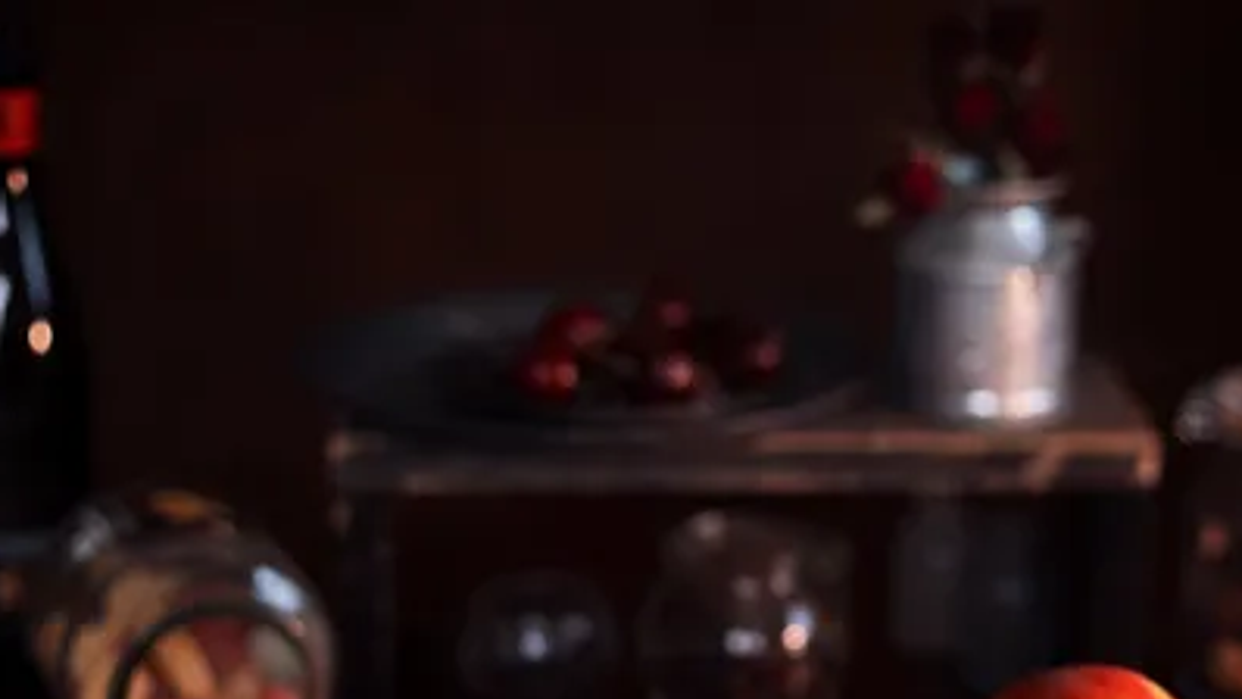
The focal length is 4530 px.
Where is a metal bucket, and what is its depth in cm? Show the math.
Position in the image: (990, 310)
Endpoints: (975, 422), (1009, 185)
Size in pixels = sqrt((1009 - 975)^2 + (422 - 185)^2) = 239 px
True size: about 8.9 cm
Distance from the camera = focal length * true size / size in pixels = 4530 * 8.9 / 239 = 168.7 cm
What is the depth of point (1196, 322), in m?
1.870
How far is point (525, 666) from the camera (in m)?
1.733
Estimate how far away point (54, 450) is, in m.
1.726
